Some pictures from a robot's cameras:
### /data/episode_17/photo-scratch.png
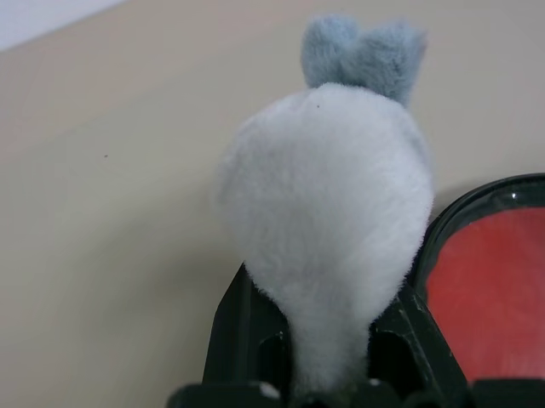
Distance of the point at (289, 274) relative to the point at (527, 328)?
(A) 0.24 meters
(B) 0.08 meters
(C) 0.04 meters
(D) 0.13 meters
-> D
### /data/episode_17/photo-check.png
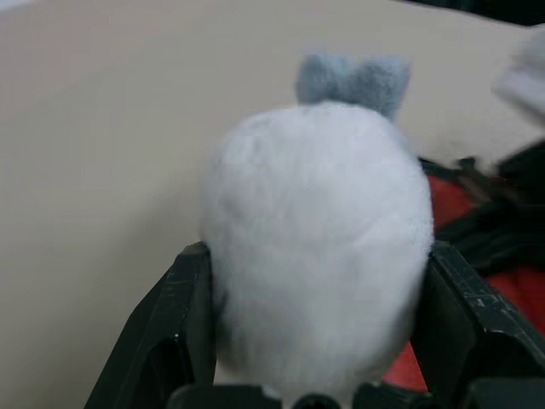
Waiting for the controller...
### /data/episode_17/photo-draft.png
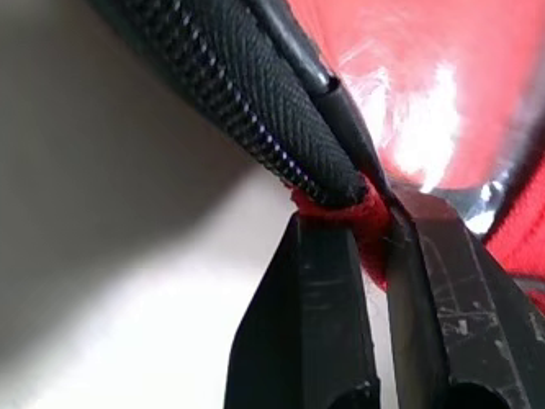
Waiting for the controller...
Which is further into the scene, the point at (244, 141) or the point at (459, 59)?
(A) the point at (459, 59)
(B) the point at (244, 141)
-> A
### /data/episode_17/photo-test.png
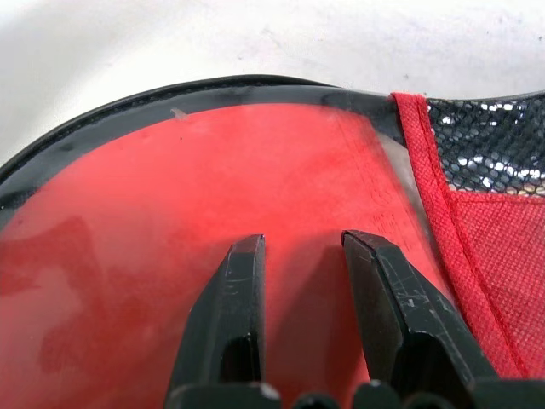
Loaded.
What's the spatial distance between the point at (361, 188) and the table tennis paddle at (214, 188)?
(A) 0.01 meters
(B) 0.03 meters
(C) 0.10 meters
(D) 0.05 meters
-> D
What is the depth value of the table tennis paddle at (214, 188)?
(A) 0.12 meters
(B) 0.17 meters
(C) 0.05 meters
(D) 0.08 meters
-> A
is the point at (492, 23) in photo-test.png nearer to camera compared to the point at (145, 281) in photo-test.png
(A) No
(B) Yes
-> A
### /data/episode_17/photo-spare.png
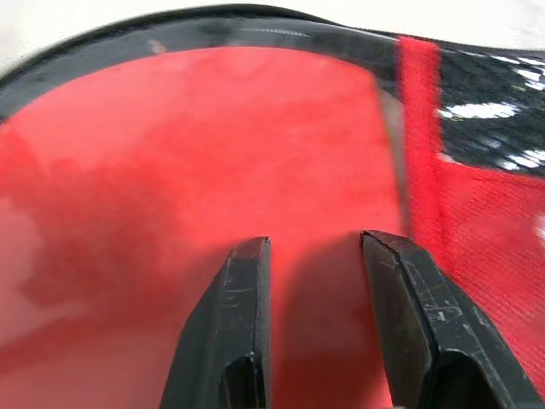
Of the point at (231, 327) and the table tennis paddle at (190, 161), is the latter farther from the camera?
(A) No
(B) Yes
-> B
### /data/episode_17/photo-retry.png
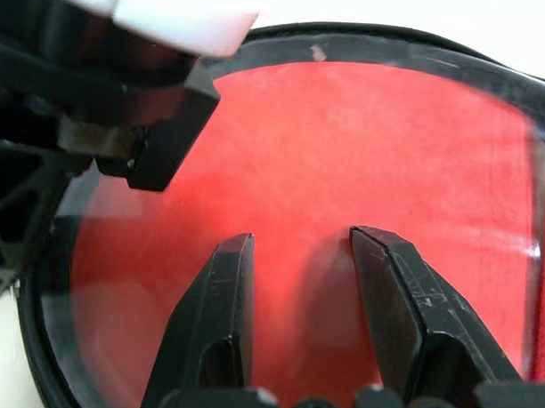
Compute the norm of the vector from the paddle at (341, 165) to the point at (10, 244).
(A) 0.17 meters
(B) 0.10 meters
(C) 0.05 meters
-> B
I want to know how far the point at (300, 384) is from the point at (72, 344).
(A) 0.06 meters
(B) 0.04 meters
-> A
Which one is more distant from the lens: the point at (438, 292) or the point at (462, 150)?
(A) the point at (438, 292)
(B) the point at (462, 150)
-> B
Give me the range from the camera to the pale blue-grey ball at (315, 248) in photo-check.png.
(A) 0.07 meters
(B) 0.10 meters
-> A
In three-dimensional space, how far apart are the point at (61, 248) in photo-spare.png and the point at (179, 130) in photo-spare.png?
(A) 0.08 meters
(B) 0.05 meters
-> B
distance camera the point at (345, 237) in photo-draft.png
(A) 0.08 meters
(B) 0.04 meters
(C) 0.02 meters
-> A
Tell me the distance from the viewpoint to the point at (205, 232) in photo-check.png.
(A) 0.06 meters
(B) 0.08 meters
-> B
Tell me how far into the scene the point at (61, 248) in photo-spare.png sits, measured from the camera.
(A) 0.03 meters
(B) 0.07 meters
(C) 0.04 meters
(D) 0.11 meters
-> D
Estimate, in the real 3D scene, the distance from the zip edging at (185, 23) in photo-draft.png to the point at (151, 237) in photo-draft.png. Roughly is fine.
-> 0.04 meters.
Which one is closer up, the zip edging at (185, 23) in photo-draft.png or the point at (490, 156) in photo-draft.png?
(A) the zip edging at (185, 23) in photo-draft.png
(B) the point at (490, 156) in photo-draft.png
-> A
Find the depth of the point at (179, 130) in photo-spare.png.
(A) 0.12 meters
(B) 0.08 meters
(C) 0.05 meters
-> A
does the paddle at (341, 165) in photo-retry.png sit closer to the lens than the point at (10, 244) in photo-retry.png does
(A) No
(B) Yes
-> A
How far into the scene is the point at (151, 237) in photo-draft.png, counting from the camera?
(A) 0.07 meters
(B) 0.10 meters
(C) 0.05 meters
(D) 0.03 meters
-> B
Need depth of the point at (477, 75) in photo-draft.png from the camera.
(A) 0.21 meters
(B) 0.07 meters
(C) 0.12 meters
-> C
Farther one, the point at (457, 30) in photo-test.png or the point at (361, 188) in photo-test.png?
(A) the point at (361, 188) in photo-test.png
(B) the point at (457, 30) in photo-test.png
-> B
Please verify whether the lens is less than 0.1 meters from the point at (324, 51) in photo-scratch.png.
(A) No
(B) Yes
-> B
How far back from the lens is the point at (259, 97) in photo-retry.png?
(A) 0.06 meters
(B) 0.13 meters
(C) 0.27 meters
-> B
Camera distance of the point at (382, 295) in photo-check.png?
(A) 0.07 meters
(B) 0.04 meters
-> A
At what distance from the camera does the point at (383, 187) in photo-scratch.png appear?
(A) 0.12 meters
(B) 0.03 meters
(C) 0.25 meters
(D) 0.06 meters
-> D
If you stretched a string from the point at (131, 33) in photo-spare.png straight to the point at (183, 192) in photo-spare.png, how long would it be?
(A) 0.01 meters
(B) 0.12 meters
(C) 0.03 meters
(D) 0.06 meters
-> D
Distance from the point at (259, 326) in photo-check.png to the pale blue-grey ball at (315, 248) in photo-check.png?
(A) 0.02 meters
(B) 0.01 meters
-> A
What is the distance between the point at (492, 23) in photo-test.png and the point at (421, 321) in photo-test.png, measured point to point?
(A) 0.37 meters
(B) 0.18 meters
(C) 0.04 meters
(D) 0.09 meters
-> B
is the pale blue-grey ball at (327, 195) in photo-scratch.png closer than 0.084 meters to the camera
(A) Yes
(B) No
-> A
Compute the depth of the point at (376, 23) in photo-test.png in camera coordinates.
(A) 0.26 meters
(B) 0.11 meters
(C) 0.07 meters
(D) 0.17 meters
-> D
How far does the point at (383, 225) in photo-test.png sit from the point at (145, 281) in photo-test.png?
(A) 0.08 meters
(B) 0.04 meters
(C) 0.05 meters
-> A
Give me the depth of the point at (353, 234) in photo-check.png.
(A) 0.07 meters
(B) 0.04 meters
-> A
